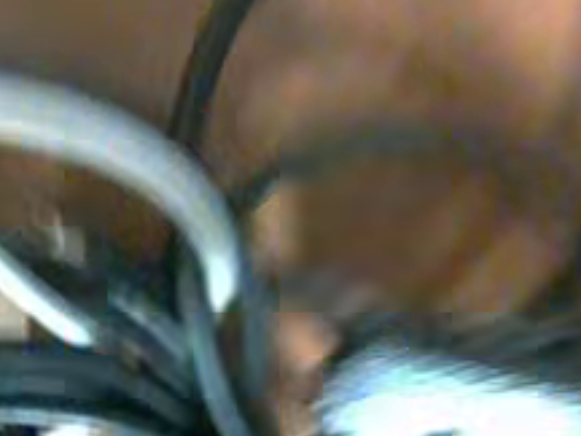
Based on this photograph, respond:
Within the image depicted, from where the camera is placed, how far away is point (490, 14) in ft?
0.56

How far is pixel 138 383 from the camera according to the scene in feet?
0.47

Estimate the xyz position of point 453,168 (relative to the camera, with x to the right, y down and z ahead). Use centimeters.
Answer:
(2.9, -0.9, 17.4)

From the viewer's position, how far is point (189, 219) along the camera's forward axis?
14.5 cm

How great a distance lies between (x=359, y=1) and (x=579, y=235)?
0.219ft

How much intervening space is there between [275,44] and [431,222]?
46 mm

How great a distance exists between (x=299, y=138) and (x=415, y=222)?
0.03 metres

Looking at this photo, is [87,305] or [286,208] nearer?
[87,305]

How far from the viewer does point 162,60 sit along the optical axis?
0.487ft

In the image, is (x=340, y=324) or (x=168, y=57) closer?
(x=168, y=57)

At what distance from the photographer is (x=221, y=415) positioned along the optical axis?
0.15 metres

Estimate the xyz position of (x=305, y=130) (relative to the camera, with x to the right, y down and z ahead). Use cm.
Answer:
(0.2, -1.5, 16.1)

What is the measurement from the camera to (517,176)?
17.9 centimetres

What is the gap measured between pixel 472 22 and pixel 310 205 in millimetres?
44

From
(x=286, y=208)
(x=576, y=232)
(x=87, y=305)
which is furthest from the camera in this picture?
(x=576, y=232)

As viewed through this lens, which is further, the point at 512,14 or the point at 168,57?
the point at 512,14

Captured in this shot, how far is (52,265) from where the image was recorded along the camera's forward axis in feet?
0.46

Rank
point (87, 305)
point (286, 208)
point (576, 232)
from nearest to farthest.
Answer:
point (87, 305) → point (286, 208) → point (576, 232)

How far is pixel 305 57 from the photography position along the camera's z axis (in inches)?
6.23

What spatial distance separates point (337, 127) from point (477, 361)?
57 mm

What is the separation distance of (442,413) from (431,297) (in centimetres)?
5.8

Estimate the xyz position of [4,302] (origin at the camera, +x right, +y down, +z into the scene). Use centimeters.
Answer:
(-4.8, 1.4, 14.0)

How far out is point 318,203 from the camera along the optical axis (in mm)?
164
